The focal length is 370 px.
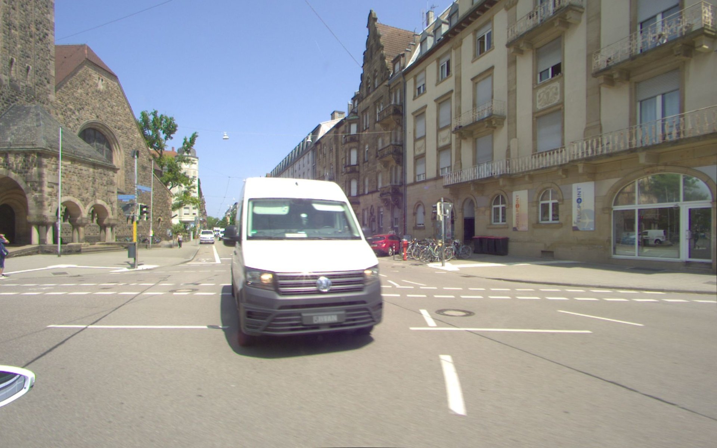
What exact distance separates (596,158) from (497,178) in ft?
19.5

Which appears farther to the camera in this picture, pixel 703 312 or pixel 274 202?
pixel 703 312

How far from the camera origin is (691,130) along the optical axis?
1280 centimetres

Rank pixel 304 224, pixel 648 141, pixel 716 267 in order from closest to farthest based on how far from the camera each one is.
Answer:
pixel 304 224
pixel 716 267
pixel 648 141

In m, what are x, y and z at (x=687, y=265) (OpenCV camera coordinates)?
(12.34, 1.26, 13.78)

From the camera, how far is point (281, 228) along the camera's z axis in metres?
6.95

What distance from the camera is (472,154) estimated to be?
24.9m

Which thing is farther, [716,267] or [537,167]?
[537,167]

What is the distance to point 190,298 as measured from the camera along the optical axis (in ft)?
29.9

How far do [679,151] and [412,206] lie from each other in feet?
65.4

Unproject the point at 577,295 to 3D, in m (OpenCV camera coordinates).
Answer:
(5.97, 1.69, 9.99)

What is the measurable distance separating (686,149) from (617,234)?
4282 millimetres

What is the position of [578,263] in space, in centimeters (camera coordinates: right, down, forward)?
(1041, 147, 1737)

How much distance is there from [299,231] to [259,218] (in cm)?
123

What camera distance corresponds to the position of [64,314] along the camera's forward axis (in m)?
7.11

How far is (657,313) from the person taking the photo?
24.6 ft

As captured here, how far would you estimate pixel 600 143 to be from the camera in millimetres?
16008

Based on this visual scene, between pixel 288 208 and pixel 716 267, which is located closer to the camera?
pixel 288 208

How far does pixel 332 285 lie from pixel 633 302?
8.16 meters

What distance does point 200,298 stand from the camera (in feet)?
29.2

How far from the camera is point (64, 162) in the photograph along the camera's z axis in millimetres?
22806

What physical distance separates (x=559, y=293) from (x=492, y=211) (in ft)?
45.4

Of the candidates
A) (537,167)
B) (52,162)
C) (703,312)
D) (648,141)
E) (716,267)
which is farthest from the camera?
(52,162)
